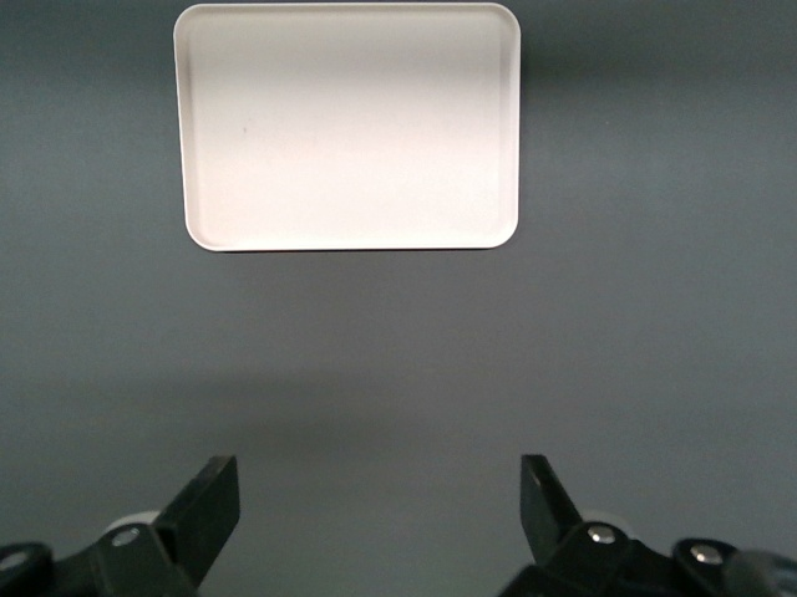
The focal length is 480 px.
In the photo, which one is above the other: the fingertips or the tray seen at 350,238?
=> The tray seen at 350,238.
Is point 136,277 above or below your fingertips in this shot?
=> Above.
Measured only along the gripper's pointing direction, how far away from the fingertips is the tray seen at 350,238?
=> Approximately 40.3 centimetres.
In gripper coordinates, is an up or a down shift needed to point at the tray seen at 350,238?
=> Up.
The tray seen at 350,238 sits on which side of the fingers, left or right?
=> Left.
